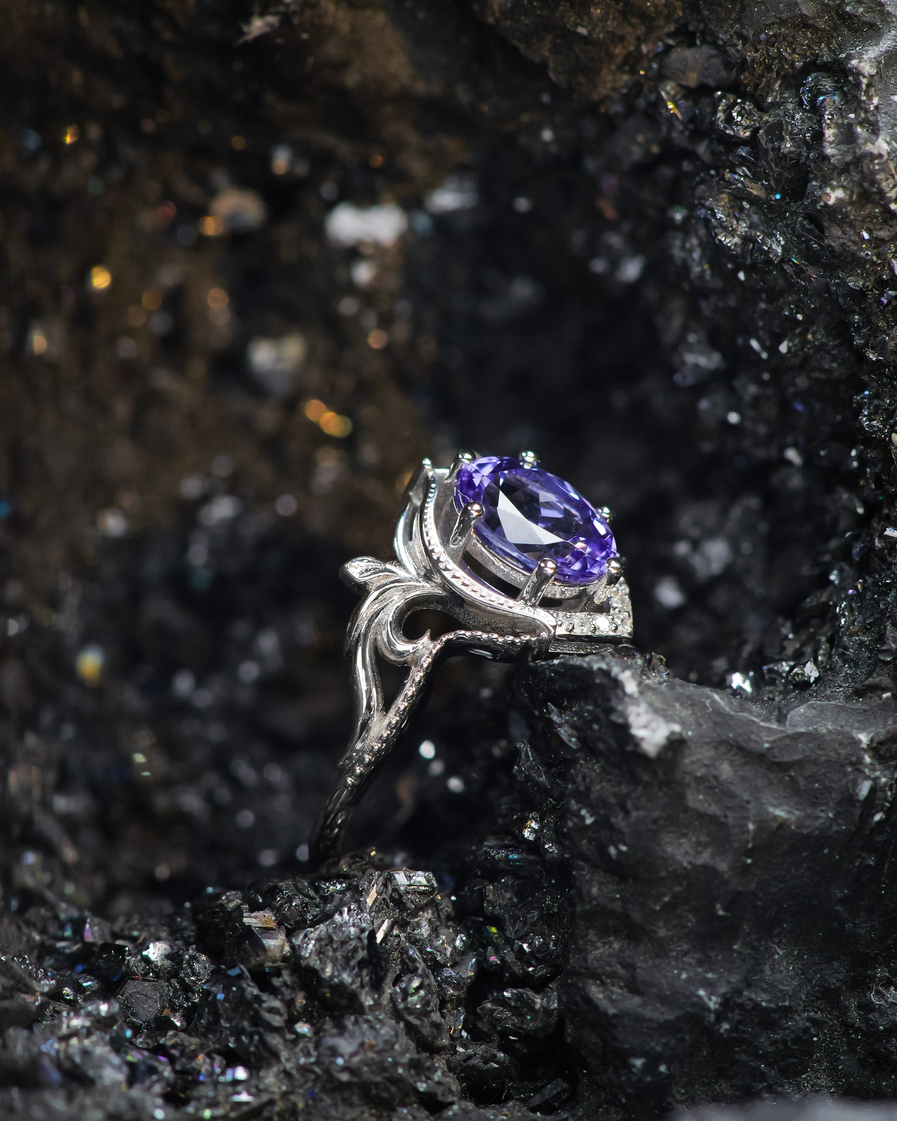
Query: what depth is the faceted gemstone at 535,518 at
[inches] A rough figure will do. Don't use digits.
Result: three inches
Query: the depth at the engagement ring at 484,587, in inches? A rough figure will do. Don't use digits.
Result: three inches
